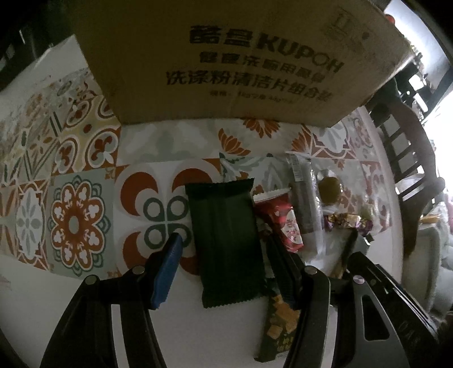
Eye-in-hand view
What would you say the width of the dark green packet located at (226, 241) is, in centimetres? A rough figure will do. Digits only. -> 5
Distance from camera: which is greater, the red packet located at (286, 224) or the cardboard box located at (226, 57)? -> red packet
